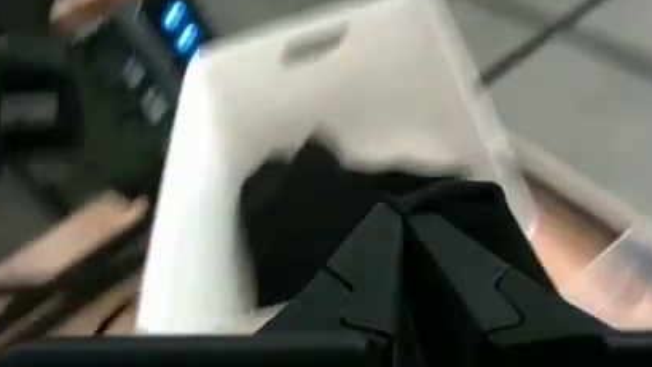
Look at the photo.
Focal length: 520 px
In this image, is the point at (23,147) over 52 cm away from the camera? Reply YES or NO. NO
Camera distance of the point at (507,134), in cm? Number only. 177.1
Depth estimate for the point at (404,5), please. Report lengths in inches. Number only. 23.5
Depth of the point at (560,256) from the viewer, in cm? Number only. 55.8
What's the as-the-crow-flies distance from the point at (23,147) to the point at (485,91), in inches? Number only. 73.2
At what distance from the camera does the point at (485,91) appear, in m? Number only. 1.939
